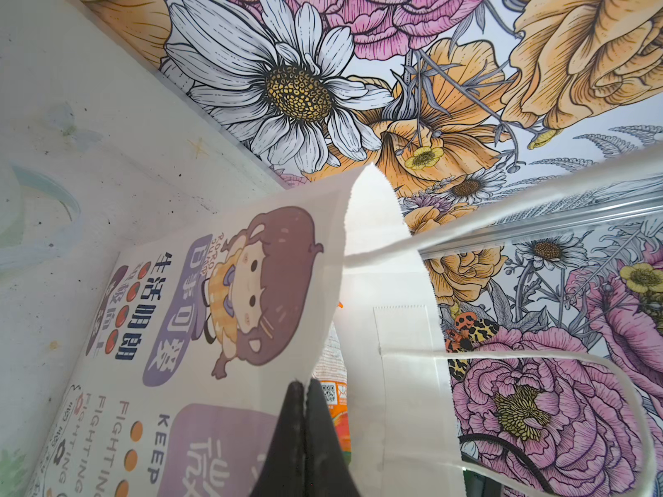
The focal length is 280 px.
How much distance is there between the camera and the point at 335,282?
116 mm

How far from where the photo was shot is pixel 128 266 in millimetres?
244

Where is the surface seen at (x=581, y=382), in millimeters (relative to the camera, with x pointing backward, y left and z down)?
(-604, -490, 246)

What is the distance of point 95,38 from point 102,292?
0.260m

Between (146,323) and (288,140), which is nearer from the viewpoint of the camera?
(146,323)

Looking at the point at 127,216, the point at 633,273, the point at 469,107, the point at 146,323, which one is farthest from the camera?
the point at 633,273

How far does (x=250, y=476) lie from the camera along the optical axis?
10.1cm

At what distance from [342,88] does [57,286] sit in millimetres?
410

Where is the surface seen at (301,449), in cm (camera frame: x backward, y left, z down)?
(-7.0, 0.8, 4.7)

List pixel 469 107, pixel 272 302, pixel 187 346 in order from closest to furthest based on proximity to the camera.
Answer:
pixel 272 302
pixel 187 346
pixel 469 107

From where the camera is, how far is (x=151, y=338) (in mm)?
174

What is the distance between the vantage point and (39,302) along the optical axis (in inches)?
8.24

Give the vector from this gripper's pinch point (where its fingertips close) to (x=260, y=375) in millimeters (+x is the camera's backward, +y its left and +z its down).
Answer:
(-21, 22, 2)

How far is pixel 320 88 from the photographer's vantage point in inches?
16.32

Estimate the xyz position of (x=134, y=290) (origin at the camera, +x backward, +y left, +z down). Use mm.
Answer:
(-217, 163, 32)

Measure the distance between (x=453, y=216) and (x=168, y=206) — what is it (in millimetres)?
623

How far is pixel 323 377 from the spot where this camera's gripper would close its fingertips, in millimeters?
127

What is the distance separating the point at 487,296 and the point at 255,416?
0.749 meters

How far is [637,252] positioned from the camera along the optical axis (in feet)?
2.052

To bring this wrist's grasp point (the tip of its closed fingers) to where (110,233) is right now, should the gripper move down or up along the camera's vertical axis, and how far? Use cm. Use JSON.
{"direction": "up", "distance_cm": 6.2}

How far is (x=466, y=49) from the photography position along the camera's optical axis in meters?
0.364

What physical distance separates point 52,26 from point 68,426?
342mm

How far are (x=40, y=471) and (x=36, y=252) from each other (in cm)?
15.4

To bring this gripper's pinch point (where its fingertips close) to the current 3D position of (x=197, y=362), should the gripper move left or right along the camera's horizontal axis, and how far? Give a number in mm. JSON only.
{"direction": "left", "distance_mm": 62}

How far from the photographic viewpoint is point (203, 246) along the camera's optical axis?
0.188 m

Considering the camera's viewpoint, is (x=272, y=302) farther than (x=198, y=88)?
No

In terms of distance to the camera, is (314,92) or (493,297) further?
(493,297)
